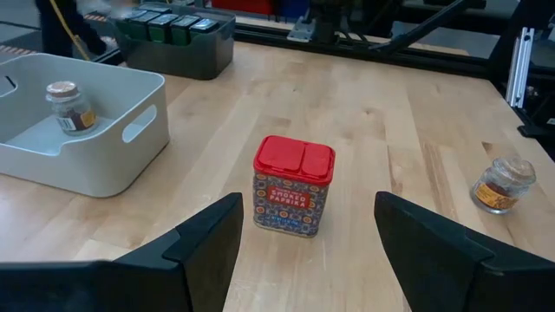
Estimate the true distance between the red tin at (x=293, y=184) and point (x=68, y=61).
A. 14 cm
B. 33 cm
C. 9 cm
D. 21 cm
B
Estimate the true distance between point (x=316, y=296) and point (x=267, y=224).
A. 8 cm
B. 4 cm
C. 2 cm
A
Estimate the true distance between point (x=339, y=221) and point (x=245, y=265).
A. 16 cm
B. 26 cm
C. 10 cm
C
Estimate the true distance between point (x=408, y=42) and point (x=257, y=72).
A. 34 cm
B. 17 cm
A
Guess how far point (x=316, y=296) is from the lens.
A. 23 cm
B. 109 cm
C. 38 cm
D. 65 cm
A
What depth would a depth sensor at the camera report for the red tin at (x=293, y=184)?
A. 50 cm
B. 239 cm
C. 109 cm
D. 23 cm
D
